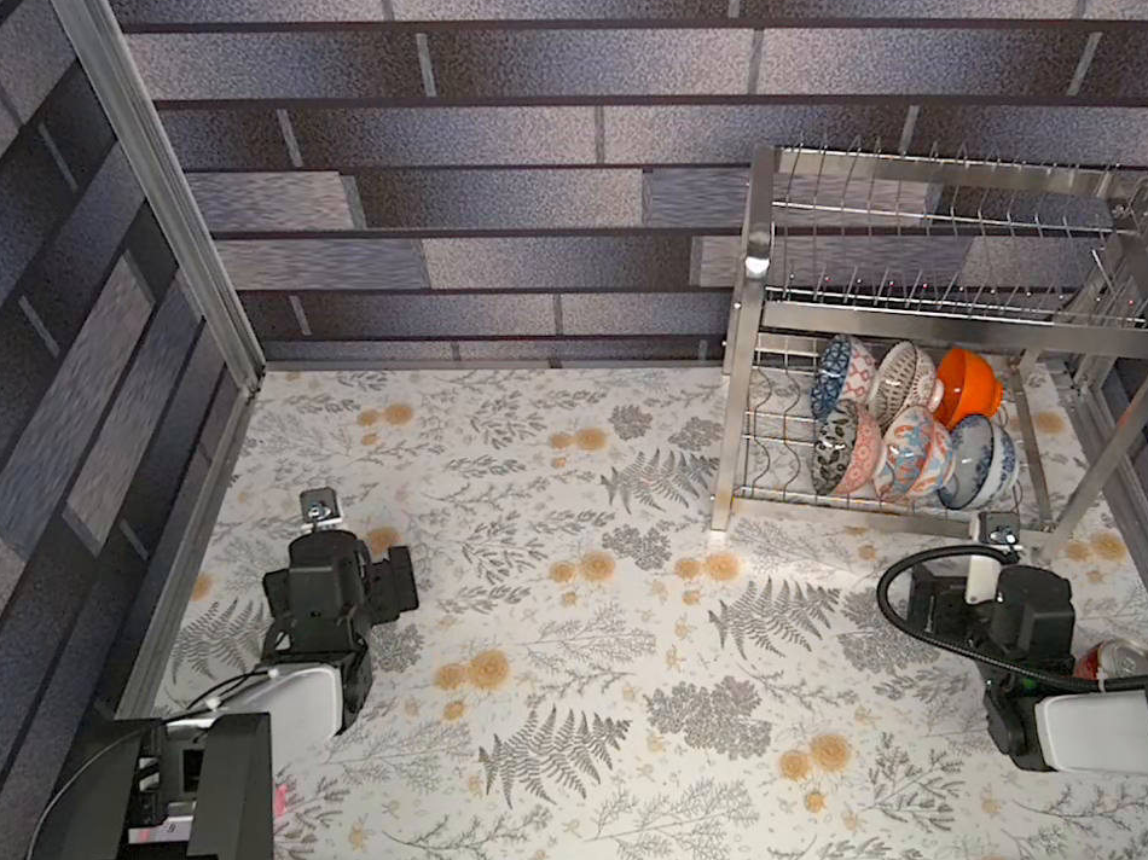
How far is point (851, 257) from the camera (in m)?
1.145
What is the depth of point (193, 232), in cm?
106.4
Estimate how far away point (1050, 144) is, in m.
1.022
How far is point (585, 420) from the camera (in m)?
1.181
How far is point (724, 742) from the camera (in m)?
0.900
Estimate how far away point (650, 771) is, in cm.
88.0
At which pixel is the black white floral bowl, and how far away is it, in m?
(831, 435), 1.094 m
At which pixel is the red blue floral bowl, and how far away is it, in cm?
(915, 451), 107.6 cm
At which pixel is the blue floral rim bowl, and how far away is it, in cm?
(977, 465), 106.3 cm
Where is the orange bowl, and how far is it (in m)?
(968, 385), 1.061 m
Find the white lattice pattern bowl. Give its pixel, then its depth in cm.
(894, 376), 115.8 cm
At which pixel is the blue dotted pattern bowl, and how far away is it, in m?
(835, 361), 1.161 m
